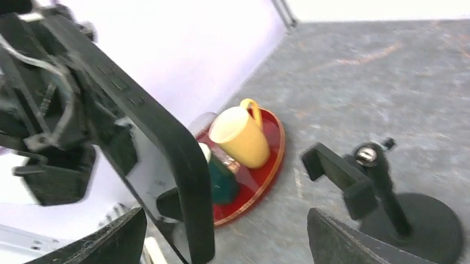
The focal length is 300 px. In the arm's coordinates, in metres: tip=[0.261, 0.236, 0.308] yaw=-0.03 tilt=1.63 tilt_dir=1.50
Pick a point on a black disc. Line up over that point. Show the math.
Black disc: pixel (435, 240)
Where the gripper would land: (227, 215)
Gap right in the image ≈ 0.096 m
Gap up in the image ≈ 0.093 m, ignoring height (the point only appears below the landing spot because of the viewpoint)
Image right, in the arm's axes = (cos(yaw), sin(yaw)) = (cos(-0.03), sin(-0.03)) = (1.000, -0.030)
Image up, in the arm's axes = (-sin(yaw), cos(yaw)) = (0.030, 1.000)
Move = gap right × image right + gap up × image up = 0.096 × (1.000, -0.030) + 0.093 × (0.030, 1.000) = (0.099, 0.090) m
New position = tip + move = (0.261, 0.236) + (0.099, 0.090) = (0.360, 0.326) m
Distance to move = √(0.099² + 0.090²) = 0.134 m
Lined up already (within 0.02 m)? 0.134 ≥ 0.02, so no
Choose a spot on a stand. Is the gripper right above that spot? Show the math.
Stand: pixel (412, 222)
Where the gripper would land: (227, 215)
Gap right in the image ≈ 0.084 m
Gap up in the image ≈ 0.121 m, ignoring height (the point only appears below the landing spot because of the viewpoint)
Image right, in the arm's axes = (cos(yaw), sin(yaw)) = (cos(-0.03), sin(-0.03)) = (1.000, -0.030)
Image up, in the arm's axes = (-sin(yaw), cos(yaw)) = (0.030, 1.000)
Move = gap right × image right + gap up × image up = 0.084 × (1.000, -0.030) + 0.121 × (0.030, 1.000) = (0.088, 0.118) m
New position = tip + move = (0.261, 0.236) + (0.088, 0.118) = (0.349, 0.354) m
Distance to move = √(0.088² + 0.118²) = 0.147 m
Lined up (within 0.02 m)? 0.147 ≥ 0.02, so no
